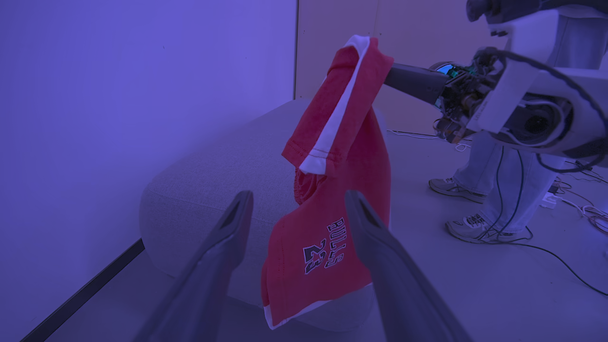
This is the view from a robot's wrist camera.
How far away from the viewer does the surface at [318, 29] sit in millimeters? 1685 millimetres.
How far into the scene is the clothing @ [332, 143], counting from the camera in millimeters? 173 millimetres.
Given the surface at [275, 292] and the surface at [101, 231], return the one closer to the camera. The surface at [275, 292].
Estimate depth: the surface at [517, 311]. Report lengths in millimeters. 623 millimetres.
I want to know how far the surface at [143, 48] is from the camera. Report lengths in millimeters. 628 millimetres.
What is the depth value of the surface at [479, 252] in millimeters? 814 millimetres.
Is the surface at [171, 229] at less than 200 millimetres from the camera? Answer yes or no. No.
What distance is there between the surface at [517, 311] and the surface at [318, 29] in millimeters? 1832 millimetres.
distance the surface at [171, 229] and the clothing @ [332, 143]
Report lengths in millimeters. 450 millimetres.
